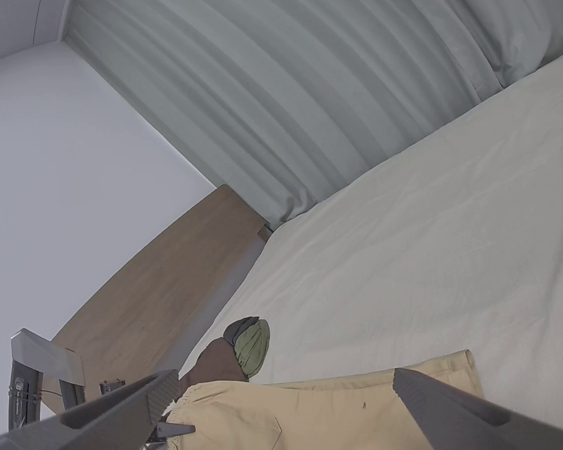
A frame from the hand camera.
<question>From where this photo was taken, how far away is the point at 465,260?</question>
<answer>The point at 465,260 sits about 30.6 cm away.</answer>
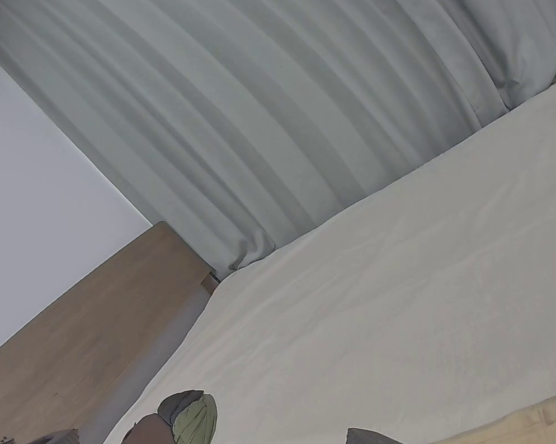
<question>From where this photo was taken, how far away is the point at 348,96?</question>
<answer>The point at 348,96 sits about 105.1 cm away.</answer>
